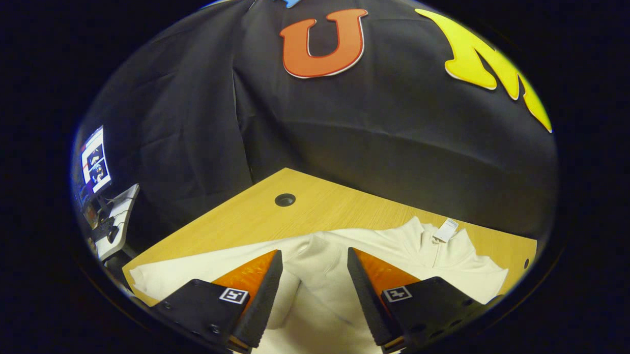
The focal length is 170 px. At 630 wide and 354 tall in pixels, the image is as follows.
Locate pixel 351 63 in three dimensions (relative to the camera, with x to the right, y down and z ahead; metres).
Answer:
(0.090, -0.321, 0.307)

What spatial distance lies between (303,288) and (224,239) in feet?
0.729

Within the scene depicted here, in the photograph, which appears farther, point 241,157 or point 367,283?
point 241,157

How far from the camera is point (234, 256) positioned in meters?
0.254

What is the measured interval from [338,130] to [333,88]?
0.439ft

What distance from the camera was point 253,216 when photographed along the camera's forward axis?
392 mm

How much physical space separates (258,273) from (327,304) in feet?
0.554

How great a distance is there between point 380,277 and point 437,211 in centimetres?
38.1

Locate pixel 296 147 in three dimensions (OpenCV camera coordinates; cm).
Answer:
(-6.5, -11.6, 56.1)

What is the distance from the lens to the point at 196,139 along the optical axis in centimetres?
57.5

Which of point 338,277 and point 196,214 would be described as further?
point 196,214

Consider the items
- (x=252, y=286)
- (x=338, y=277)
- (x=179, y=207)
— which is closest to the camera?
(x=252, y=286)

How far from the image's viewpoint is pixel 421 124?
286mm

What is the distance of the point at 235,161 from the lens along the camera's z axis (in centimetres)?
70.9

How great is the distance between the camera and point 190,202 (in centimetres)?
69.7

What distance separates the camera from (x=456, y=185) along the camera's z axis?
0.278 m

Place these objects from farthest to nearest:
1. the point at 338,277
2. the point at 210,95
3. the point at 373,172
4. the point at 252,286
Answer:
the point at 210,95 → the point at 373,172 → the point at 338,277 → the point at 252,286

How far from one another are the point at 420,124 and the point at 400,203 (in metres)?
0.240

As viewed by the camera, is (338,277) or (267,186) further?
(267,186)

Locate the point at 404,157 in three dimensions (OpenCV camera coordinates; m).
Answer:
(0.215, -0.053, 0.348)

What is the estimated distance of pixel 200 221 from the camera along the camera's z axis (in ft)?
1.188

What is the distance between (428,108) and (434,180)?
0.191 meters

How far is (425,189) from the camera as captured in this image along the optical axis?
34.1cm
